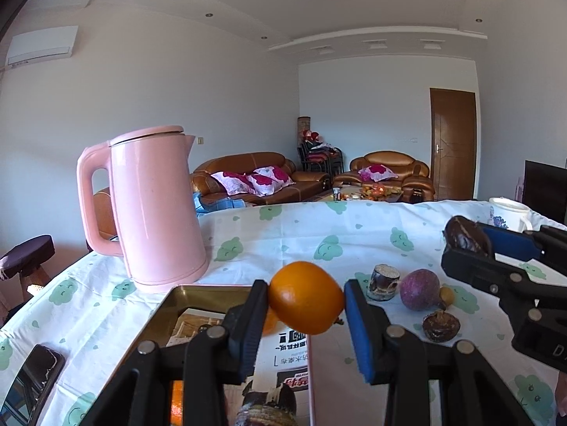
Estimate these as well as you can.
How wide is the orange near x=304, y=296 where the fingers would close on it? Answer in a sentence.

The orange near x=304, y=296 is roughly 1.4 in across.

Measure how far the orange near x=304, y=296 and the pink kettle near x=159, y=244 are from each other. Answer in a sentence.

Measured in 3D, the distance from the orange near x=304, y=296 to the pink kettle near x=159, y=244 is 10.6 in.

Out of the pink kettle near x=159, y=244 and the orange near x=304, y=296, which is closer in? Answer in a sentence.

Of the pink kettle near x=159, y=244 and the orange near x=304, y=296, the one in front from the camera's view is the orange.

